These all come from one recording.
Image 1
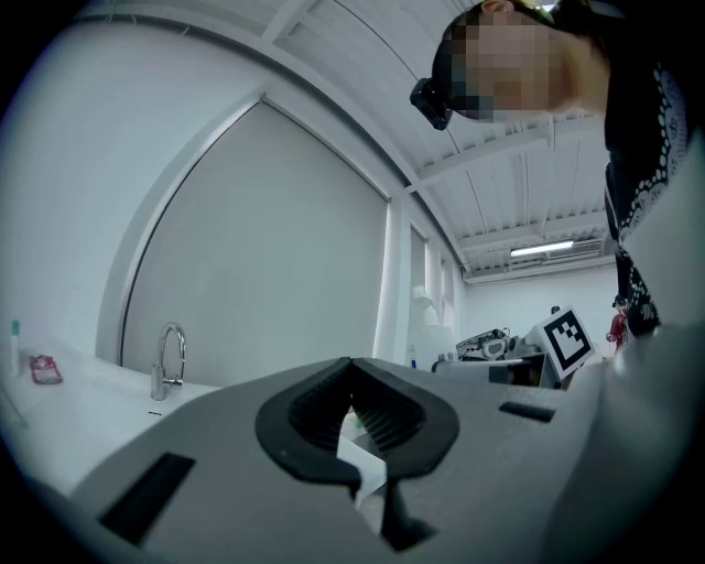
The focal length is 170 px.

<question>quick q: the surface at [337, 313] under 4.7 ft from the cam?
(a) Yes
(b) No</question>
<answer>(a) Yes</answer>
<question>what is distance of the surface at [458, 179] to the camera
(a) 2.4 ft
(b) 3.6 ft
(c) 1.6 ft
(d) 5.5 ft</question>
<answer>(d) 5.5 ft</answer>
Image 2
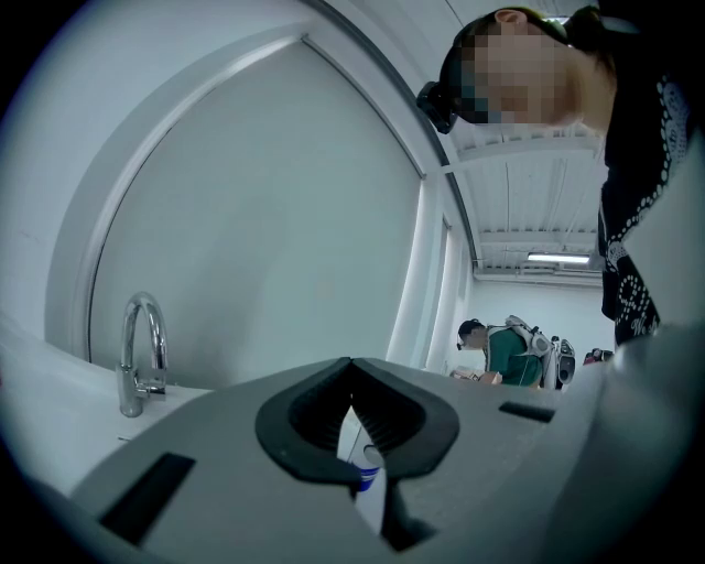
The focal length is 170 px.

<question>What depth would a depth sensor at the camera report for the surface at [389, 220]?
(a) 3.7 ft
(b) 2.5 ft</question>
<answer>(a) 3.7 ft</answer>
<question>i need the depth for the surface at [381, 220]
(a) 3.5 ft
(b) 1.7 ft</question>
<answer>(a) 3.5 ft</answer>
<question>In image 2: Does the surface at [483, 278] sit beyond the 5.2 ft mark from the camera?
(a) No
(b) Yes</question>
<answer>(b) Yes</answer>
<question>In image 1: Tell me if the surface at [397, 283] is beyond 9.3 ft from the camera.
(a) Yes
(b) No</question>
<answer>(b) No</answer>
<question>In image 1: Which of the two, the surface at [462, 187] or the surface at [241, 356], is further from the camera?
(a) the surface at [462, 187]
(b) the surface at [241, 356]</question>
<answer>(a) the surface at [462, 187]</answer>
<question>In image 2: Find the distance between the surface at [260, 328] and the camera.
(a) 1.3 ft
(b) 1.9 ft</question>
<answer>(b) 1.9 ft</answer>
